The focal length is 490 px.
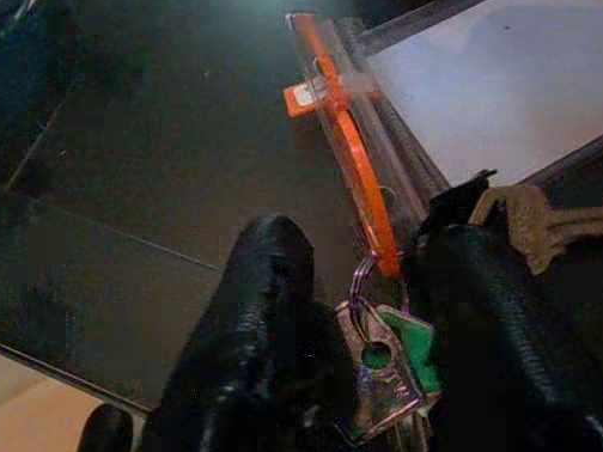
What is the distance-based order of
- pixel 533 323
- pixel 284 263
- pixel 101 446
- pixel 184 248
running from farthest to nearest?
pixel 101 446, pixel 184 248, pixel 284 263, pixel 533 323

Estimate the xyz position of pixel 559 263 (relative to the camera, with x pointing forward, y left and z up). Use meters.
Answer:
(0.108, -0.059, -0.009)

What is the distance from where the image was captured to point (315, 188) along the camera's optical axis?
0.409 feet

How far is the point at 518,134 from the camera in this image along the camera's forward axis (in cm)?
10.9

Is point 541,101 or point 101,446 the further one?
point 101,446

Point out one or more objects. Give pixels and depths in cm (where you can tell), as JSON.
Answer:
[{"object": "clear card holder", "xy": [537, 77]}, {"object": "keys", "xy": [387, 368], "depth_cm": 9.4}, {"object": "orange strap", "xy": [353, 147]}]

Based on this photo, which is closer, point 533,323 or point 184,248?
point 533,323

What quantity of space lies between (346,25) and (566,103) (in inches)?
2.64

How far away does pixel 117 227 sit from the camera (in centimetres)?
12.7

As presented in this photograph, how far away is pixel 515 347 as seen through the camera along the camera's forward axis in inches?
2.54

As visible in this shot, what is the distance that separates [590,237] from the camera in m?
0.110

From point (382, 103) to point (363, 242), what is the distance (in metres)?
0.042

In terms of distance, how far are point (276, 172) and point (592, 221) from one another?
0.259 feet

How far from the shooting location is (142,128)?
0.140 metres

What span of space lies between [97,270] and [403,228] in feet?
0.246

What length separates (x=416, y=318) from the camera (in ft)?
0.326

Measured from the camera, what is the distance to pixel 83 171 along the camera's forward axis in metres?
0.136

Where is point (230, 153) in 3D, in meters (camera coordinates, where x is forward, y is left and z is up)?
(0.132, 0.020, 0.020)
